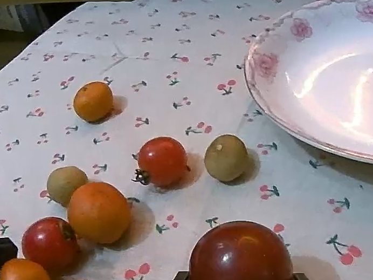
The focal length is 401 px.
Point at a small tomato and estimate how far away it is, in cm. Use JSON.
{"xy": [160, 160], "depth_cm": 22.3}
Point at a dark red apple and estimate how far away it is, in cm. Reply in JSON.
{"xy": [242, 274], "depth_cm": 12.2}
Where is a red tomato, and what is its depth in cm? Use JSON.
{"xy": [49, 242], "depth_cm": 19.3}
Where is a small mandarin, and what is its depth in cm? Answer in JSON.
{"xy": [91, 100], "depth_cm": 27.3}
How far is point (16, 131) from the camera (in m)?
0.29
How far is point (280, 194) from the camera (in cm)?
22.0
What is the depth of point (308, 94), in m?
0.26
